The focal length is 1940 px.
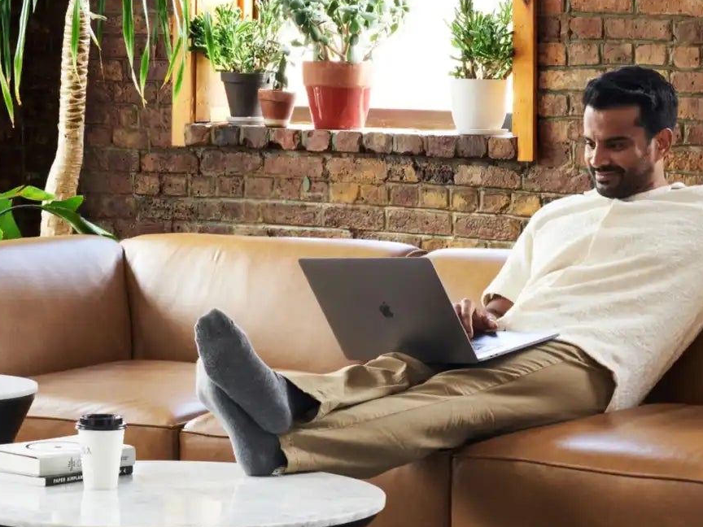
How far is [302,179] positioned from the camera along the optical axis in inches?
231

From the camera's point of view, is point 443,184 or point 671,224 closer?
point 671,224

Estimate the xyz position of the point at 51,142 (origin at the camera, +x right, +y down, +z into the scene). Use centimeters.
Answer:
(-98, -40, 646)

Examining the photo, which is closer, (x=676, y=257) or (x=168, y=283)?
(x=676, y=257)

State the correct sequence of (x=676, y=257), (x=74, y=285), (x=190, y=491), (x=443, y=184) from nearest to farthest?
1. (x=190, y=491)
2. (x=676, y=257)
3. (x=74, y=285)
4. (x=443, y=184)

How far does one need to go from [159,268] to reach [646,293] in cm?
139

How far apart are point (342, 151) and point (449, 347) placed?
2.17m

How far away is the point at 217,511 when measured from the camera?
2.96m

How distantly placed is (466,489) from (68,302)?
1.39 m

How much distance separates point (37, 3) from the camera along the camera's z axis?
6260mm

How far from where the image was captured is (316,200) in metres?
5.84

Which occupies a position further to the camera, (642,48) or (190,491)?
(642,48)

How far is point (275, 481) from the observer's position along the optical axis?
128 inches

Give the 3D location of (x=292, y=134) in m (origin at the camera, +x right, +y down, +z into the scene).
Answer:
(-0.18, -0.38, 5.82)

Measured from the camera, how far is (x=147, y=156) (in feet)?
20.1

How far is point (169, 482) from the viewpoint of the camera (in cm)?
320

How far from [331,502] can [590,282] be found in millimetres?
1140

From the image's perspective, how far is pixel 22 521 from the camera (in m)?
2.91

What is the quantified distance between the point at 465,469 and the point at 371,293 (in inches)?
15.1

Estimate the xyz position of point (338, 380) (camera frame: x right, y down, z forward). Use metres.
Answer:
(-0.02, 0.21, 3.53)

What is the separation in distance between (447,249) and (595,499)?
1.33m

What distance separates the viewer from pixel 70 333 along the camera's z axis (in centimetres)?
461

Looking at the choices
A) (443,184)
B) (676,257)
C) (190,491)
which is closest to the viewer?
(190,491)
